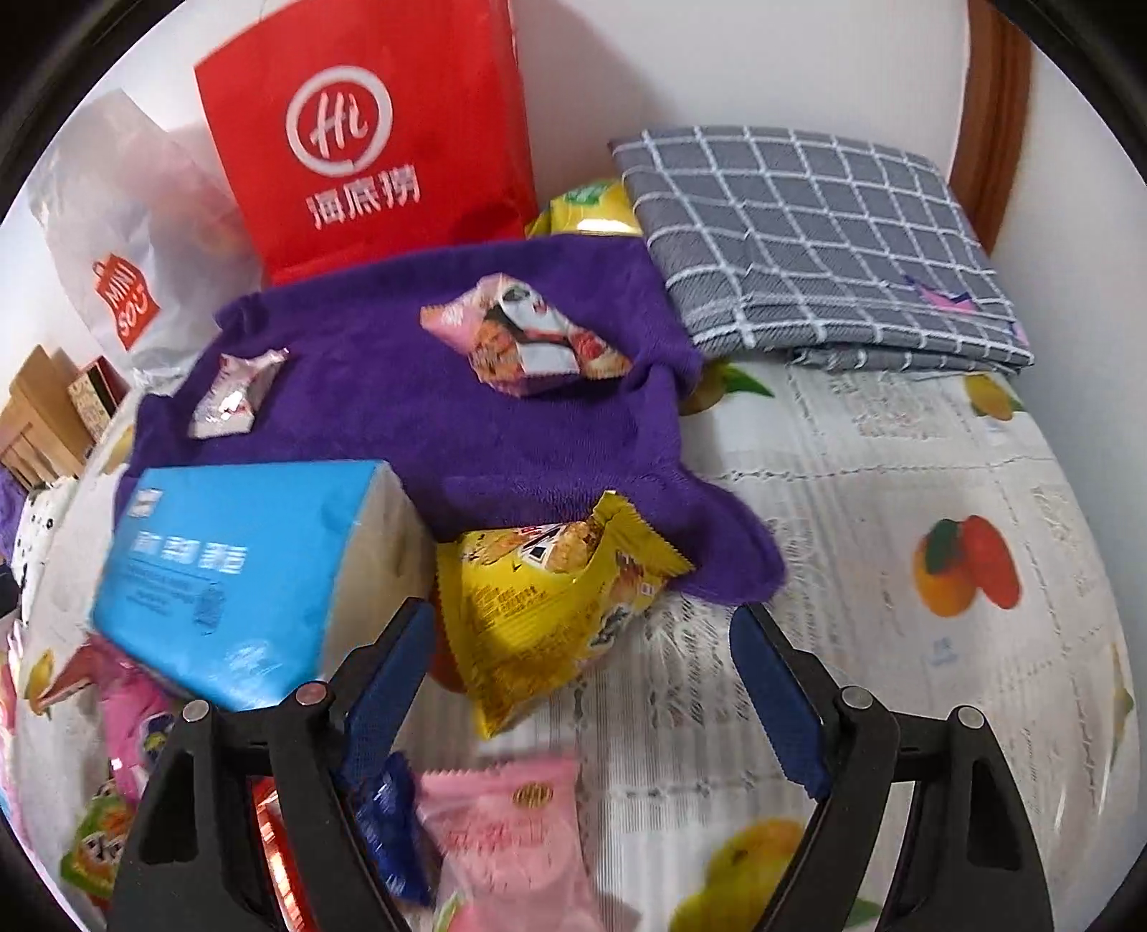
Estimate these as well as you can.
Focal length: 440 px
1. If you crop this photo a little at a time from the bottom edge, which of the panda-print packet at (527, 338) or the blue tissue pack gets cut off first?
the blue tissue pack
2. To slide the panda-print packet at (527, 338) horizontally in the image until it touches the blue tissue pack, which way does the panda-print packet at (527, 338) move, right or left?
left
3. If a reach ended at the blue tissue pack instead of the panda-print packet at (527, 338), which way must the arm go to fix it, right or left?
right
